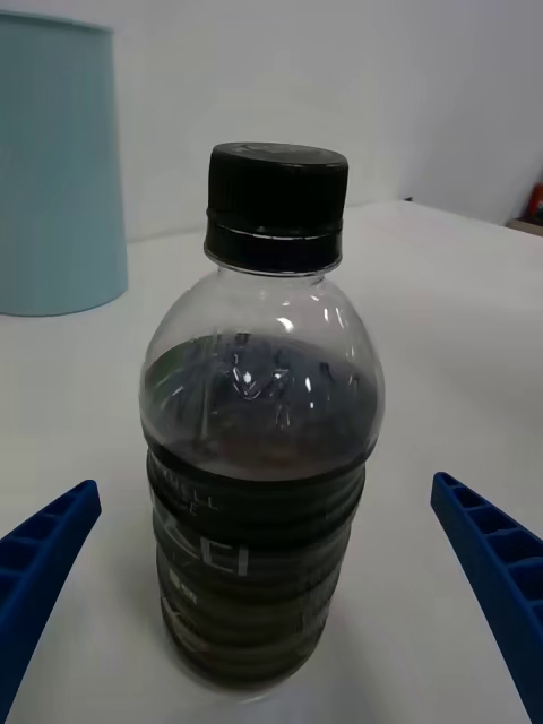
The real width of the black cap at (257, 207) is roughly 1.1 in.
The picture puts the bottle at (260, 413) at a depth of 3.9 in.
The light blue bin at (61, 201) lies at roughly 14.0 in from the camera.
In this image, the depth of the black cap at (257, 207) is roughly 3.4 in.
